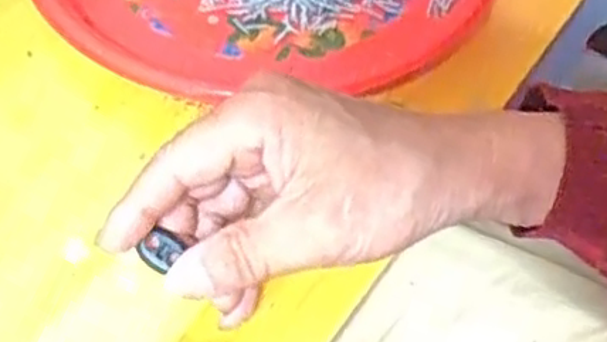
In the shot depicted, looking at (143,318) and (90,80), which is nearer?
(143,318)

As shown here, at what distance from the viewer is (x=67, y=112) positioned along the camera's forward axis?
0.409m

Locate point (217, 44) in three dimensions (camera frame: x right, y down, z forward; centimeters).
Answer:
(-4.4, -6.5, 42.7)

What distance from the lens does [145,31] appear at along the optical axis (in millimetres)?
427

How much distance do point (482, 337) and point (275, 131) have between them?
0.564 feet

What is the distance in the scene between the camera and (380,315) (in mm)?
415

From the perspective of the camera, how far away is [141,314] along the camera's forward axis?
36.3 cm

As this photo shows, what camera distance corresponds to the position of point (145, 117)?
0.408 meters

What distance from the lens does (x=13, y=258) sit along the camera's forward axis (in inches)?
14.40

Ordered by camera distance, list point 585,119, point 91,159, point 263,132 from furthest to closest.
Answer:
point 91,159 → point 585,119 → point 263,132

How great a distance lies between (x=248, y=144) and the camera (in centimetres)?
29.6

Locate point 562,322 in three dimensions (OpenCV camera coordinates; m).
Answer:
(0.125, 0.073, 0.406)

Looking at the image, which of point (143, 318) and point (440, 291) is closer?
point (143, 318)

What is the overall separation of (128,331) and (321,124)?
0.450 feet

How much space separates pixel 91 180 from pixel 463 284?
187mm

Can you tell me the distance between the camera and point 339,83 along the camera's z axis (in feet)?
1.371

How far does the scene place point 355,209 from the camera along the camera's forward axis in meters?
0.291

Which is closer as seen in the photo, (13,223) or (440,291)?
(13,223)

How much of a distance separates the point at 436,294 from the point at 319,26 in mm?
148

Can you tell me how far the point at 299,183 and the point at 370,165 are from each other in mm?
26

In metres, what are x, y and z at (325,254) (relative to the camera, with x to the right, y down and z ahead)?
(0.008, 0.029, 0.293)

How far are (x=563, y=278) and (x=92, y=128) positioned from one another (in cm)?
24.6

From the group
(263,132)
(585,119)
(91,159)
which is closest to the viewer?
(263,132)
